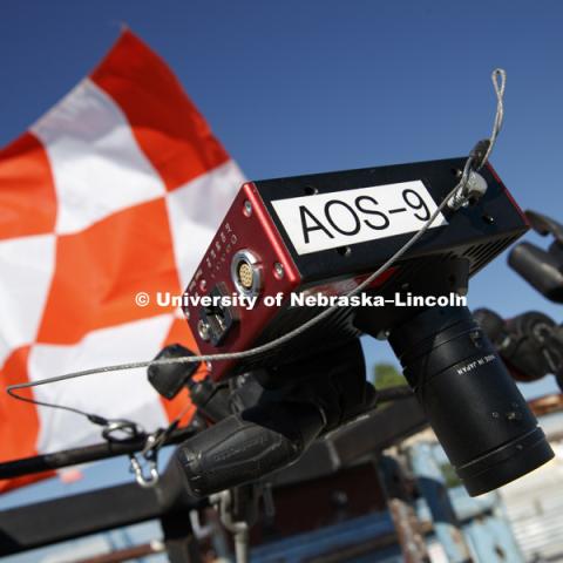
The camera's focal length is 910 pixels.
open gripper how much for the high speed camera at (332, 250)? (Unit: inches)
Best guess: 3 in.
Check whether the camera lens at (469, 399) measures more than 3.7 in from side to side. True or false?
False
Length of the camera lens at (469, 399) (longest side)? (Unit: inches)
I'd guess 3 in.
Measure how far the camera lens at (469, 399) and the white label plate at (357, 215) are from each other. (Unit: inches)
Roughly 4 in in a straight line.
